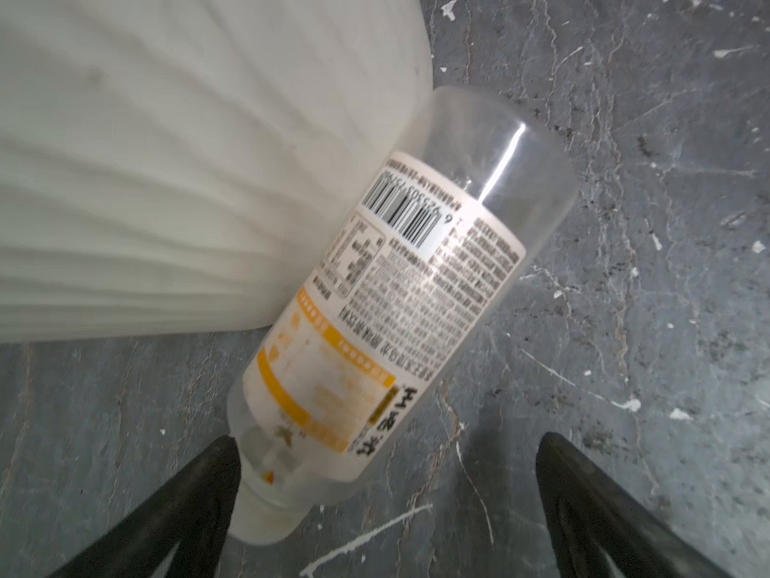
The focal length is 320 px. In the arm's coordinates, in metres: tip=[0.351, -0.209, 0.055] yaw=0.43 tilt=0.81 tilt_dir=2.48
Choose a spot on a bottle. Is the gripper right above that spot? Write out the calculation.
Bottle: at (407, 321)
Where the gripper would land: (388, 459)
Gap right in the picture ≈ 0.013 m
Gap up in the picture ≈ 0.036 m
Picture right, in the arm's axes = (cos(yaw), sin(yaw)) = (cos(0.43), sin(0.43)) = (0.909, 0.417)
Picture up, in the arm's axes = (-sin(yaw), cos(yaw)) = (-0.417, 0.909)
Move = gap right × picture right + gap up × picture up = 0.013 × (0.909, 0.417) + 0.036 × (-0.417, 0.909) = (-0.003, 0.038) m
New position = tip + move = (0.351, -0.209) + (-0.003, 0.038) = (0.348, -0.171) m
Length of the move = √((-0.003)² + 0.038²) = 0.038 m
Lined up (within 0.02 m)? 0.038 ≥ 0.02, so no
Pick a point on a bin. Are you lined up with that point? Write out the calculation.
Bin: at (136, 165)
Where the gripper would land: (388, 459)
Gap right in the picture ≈ -0.020 m
Gap up in the picture ≈ 0.060 m
Picture right, in the arm's axes = (cos(yaw), sin(yaw)) = (cos(0.43), sin(0.43)) = (0.909, 0.417)
Picture up, in the arm's axes = (-sin(yaw), cos(yaw)) = (-0.417, 0.909)
Move = gap right × picture right + gap up × picture up = -0.020 × (0.909, 0.417) + 0.060 × (-0.417, 0.909) = (-0.043, 0.046) m
New position = tip + move = (0.351, -0.209) + (-0.043, 0.046) = (0.308, -0.163) m
Length of the move = √((-0.043)² + 0.046²) = 0.063 m
Lined up (within 0.02 m)? 0.063 ≥ 0.02, so no
